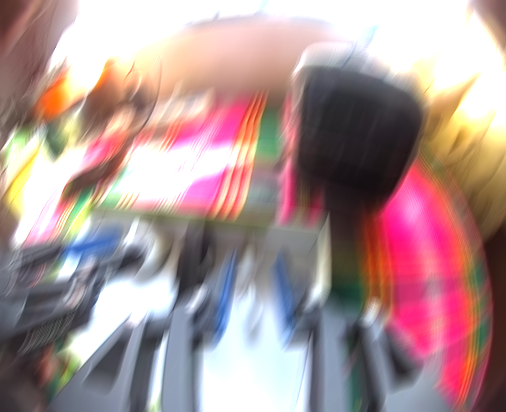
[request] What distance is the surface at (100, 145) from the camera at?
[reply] 328 mm
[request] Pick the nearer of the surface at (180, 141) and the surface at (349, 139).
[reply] the surface at (349, 139)
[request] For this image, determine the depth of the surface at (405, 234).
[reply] 152 mm
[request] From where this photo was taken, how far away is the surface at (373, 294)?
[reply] 124 mm
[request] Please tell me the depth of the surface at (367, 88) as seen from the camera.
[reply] 94 mm
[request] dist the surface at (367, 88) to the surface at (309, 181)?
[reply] 98 mm
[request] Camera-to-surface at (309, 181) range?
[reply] 171 mm
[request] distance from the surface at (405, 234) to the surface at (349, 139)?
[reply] 117 mm
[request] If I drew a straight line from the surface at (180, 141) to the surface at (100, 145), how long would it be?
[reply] 246 mm
